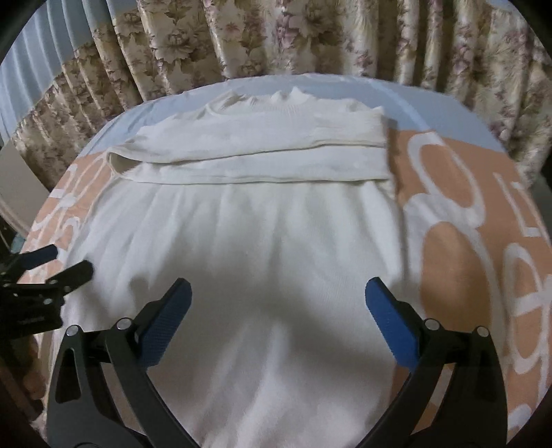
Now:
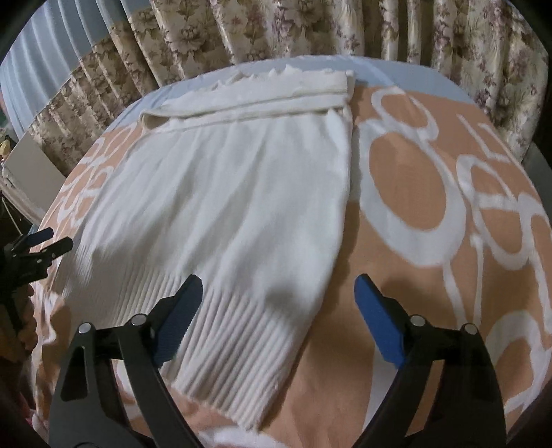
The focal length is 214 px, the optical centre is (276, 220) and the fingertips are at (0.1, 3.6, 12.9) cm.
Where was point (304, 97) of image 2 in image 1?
[326, 150]
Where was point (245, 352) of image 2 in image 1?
out of view
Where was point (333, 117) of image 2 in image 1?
[371, 192]
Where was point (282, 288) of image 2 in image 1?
out of view
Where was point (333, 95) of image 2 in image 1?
[367, 151]
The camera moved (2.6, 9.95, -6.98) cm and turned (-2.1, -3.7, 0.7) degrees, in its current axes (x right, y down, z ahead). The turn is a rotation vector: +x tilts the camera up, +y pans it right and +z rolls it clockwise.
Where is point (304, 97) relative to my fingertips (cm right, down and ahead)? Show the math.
Same point in image 1: (326, 150)
Lens distortion: too large to triangulate
Depth ≈ 27.6 cm
Right of the camera ≈ 4.1 cm
Down from the camera ≈ -18.1 cm
Offset = (right, down, depth) - fingertips = (4.1, -18.1, 27.6) - (0.1, 3.6, 12.9) = (4.0, -21.7, 14.7) cm
Between the fingers? no
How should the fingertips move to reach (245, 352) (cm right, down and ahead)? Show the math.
Same point in image 1: out of view, so can't triangulate
Depth ≈ 11.9 cm
Right of the camera ≈ -2.0 cm
Down from the camera ≈ 8.6 cm
Offset = (right, down, depth) - fingertips = (-2.0, 8.6, 11.9) - (0.1, 3.6, 12.9) = (-2.1, 5.0, -1.0) cm
Between the fingers? no
